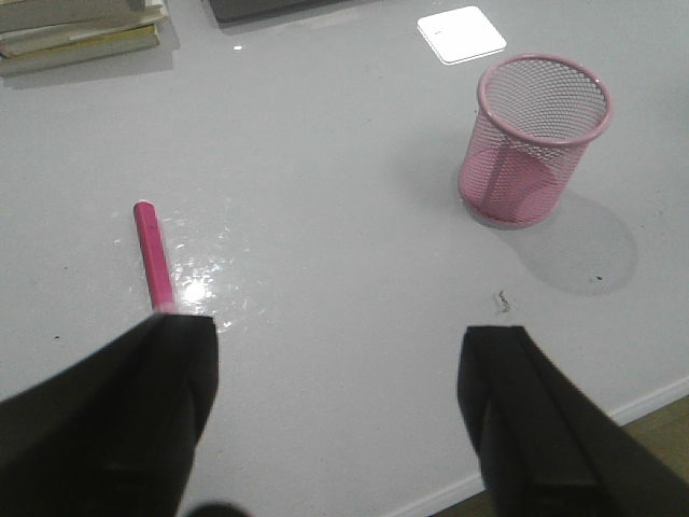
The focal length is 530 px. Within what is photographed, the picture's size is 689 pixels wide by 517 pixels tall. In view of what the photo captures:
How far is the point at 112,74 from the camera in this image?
0.514m

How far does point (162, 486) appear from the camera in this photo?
0.079m

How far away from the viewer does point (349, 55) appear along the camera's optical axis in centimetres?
53.2

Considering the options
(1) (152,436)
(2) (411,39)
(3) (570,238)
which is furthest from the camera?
(2) (411,39)

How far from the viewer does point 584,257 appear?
404 mm

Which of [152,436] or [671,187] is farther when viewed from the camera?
[671,187]

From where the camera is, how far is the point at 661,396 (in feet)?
1.139

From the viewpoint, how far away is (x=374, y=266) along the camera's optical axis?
399 mm

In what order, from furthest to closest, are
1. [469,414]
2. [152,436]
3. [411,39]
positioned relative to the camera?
1. [411,39]
2. [469,414]
3. [152,436]

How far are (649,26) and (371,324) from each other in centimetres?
45.2

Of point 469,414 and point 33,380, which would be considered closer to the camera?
point 469,414

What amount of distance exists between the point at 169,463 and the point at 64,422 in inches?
0.70

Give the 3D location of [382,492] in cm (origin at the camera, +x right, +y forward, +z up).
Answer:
(2.2, 31.5, -15.3)

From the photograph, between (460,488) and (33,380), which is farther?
(33,380)

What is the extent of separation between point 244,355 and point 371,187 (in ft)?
0.562

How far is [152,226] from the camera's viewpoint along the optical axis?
0.403 m

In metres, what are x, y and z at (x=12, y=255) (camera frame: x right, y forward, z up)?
(-0.252, 0.402, -0.016)

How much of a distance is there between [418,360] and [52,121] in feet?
1.265

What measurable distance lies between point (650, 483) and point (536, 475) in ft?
0.046

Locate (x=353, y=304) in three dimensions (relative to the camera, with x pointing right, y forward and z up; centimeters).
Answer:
(0.6, 38.2, -5.0)

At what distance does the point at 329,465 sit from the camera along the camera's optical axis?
0.323 metres

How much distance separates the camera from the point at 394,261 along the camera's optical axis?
0.402m

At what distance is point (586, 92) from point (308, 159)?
0.220 m
